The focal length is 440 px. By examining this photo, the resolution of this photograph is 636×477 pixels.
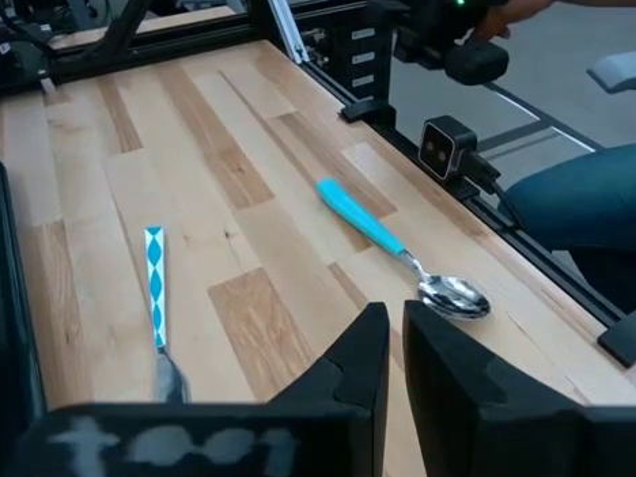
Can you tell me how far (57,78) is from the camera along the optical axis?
62.1cm

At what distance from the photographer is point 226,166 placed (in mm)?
462

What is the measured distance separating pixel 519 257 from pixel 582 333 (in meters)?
0.08

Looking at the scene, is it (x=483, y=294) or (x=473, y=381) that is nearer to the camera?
(x=473, y=381)

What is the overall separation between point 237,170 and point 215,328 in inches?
7.51

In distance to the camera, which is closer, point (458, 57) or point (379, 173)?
point (458, 57)

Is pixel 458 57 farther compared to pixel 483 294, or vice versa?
pixel 458 57

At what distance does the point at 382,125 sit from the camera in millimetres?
504

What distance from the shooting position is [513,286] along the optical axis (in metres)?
0.33

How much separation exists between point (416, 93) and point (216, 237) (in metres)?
2.34

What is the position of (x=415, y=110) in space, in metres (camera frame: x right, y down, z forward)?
(0.526, -0.687, 2.338)

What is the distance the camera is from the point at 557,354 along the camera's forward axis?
28.2 cm

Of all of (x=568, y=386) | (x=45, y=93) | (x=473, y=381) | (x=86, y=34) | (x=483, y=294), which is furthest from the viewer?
(x=86, y=34)

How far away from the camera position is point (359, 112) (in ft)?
1.69

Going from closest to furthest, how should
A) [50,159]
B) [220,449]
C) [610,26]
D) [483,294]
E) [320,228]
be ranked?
1. [220,449]
2. [483,294]
3. [320,228]
4. [50,159]
5. [610,26]

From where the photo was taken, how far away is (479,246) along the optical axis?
35.8 cm

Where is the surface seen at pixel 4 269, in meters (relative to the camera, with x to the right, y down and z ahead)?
(-0.240, 0.024, 0.360)

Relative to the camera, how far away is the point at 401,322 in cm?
9.5

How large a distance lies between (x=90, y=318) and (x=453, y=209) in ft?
1.00

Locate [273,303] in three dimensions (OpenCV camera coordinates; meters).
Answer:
(-0.032, 0.049, 0.332)

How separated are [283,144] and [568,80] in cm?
266.5

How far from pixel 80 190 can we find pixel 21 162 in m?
0.10

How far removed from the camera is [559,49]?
2.82 metres
